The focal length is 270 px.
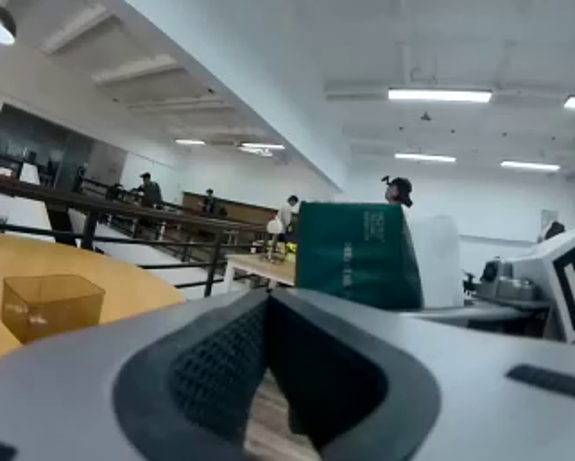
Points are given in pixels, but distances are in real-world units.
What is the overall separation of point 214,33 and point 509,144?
5832 millimetres

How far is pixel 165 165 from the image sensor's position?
6.097 meters

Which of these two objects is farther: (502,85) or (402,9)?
(502,85)

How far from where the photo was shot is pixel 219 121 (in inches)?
214.73

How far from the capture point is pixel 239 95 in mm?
1996

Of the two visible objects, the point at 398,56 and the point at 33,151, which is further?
the point at 33,151

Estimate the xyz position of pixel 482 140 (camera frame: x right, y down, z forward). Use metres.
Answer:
(3.941, -1.570, 4.613)

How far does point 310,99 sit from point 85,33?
13.108ft

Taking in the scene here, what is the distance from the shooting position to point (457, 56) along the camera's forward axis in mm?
2682

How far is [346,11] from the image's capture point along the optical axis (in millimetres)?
2359

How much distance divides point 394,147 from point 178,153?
17.431 feet

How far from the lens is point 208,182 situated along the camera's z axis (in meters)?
6.159

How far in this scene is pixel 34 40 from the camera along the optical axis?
2931 millimetres

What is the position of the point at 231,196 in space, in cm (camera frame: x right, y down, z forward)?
(-127.3, -75.7, 610.4)

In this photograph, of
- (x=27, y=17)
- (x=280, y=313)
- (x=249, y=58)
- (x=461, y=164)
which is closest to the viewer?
(x=280, y=313)

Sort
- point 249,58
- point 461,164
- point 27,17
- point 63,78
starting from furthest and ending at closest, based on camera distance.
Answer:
point 461,164 → point 63,78 → point 27,17 → point 249,58

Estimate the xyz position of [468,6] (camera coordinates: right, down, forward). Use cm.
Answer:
(197.3, -216.1, 190.9)

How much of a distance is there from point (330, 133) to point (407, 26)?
7.355 feet

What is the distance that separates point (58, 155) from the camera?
430.6cm

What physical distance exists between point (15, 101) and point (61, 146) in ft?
4.353

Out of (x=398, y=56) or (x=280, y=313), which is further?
(x=398, y=56)

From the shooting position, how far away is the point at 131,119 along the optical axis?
544.5cm

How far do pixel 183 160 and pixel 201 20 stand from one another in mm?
5573
